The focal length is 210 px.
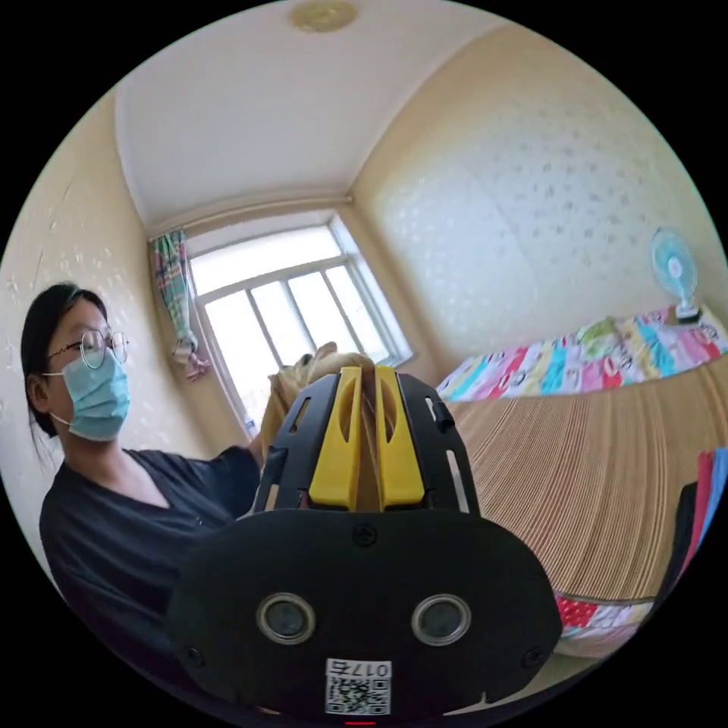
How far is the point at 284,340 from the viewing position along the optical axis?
1.962 metres

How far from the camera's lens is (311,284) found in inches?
85.68

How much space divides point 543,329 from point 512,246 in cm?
70.4

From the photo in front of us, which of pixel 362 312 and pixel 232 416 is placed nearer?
pixel 232 416

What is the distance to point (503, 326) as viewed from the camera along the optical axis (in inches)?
63.75

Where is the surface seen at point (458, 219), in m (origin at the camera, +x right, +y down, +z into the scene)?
(0.853, -1.337, 1.464)

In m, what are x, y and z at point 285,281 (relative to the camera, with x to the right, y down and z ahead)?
(-0.810, -0.957, 2.052)

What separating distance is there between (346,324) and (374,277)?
622 mm

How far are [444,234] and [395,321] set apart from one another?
1040 mm

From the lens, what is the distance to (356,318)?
2.315 metres

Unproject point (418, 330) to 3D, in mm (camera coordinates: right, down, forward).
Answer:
(662, -478, 2359)

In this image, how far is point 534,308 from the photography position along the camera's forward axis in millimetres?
1315

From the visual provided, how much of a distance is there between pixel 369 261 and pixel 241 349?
5.525 feet

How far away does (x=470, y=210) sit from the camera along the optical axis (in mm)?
1335

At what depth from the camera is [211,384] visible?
5.172 feet

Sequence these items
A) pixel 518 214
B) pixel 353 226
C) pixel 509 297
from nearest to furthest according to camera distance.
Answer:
pixel 518 214
pixel 509 297
pixel 353 226

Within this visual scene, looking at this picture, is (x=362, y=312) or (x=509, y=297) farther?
(x=362, y=312)

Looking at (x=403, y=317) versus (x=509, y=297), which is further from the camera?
(x=403, y=317)

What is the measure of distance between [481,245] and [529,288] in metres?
0.534

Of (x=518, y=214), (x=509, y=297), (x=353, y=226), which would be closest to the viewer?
(x=518, y=214)

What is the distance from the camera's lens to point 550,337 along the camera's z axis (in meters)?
1.286

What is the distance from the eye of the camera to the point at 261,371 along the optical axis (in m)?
1.830

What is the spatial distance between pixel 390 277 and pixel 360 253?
0.441 metres
